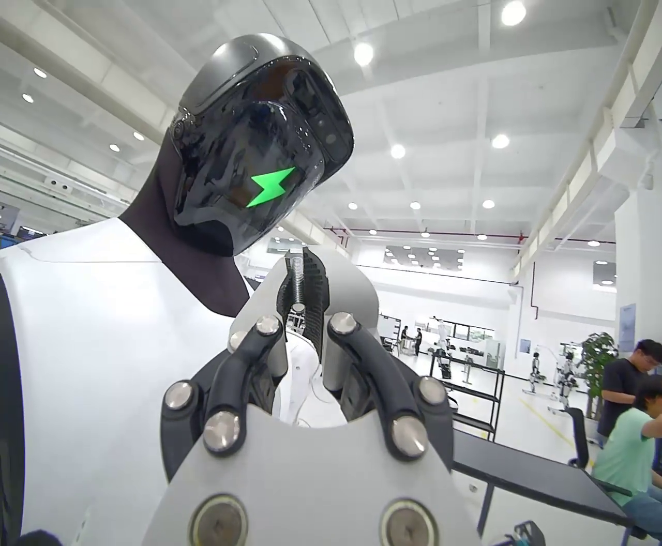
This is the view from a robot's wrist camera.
- I'd like the distance from the camera to the spot at (152, 46).
A: 0.61 meters
B: 1.09 meters
C: 1.95 meters
D: 3.46 meters
- D
- Can you tell how far the spot at (563, 343) is from the camera?
A: 28.15 meters
B: 15.51 meters
C: 8.55 meters
D: 4.71 meters
- D
- Camera distance of the spot at (302, 16)?
A: 1.97 meters
B: 3.08 meters
- B
- Please tell me the depth of the spot at (539, 29) as seen from the camera.
A: 1.17 meters
B: 2.37 meters
- B
- Does the spot at (480, 154) fall at a range of less than 6 meters from the camera?
A: Yes
B: No
- A
- Checking: how far is the spot at (399, 30) from my camera right now?
A: 1.92 meters
B: 2.97 meters
- B
- How far is the spot at (539, 29) to the spot at (563, 343)?
A: 51.60 meters
B: 24.45 meters
C: 5.49 meters
D: 11.59 meters
- C
